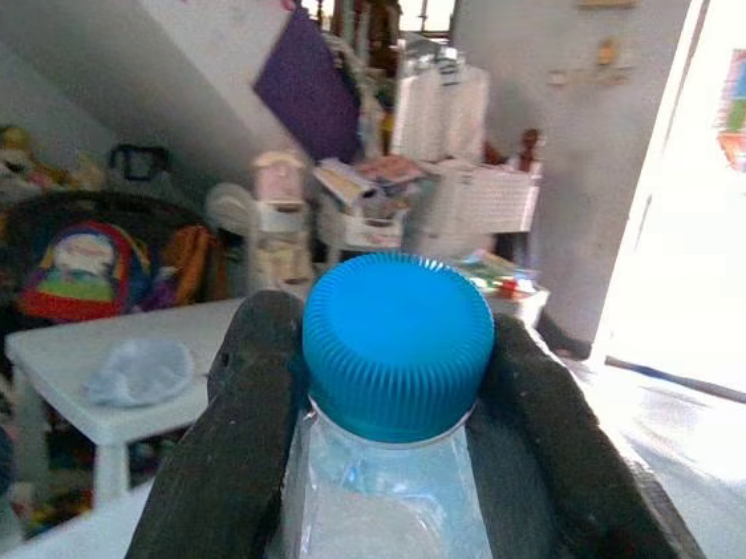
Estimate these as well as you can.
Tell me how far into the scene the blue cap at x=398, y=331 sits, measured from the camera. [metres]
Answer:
Approx. 0.08m
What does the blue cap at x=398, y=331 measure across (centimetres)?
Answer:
Approx. 3cm
